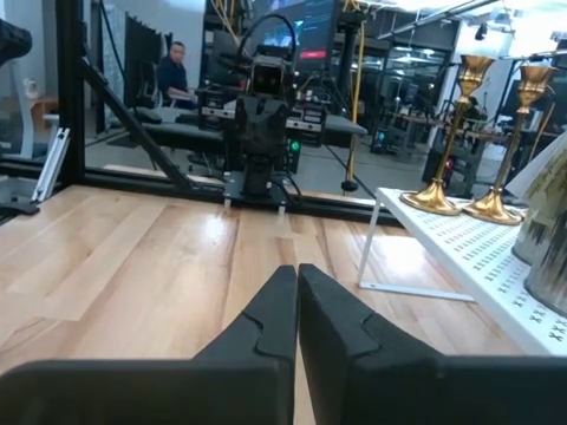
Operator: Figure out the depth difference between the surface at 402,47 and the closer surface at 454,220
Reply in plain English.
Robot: The surface at 402,47 sits 165.6 in further back.
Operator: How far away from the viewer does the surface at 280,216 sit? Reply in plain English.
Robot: Depth: 29.1 in.
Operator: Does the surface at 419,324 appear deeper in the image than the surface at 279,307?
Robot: yes
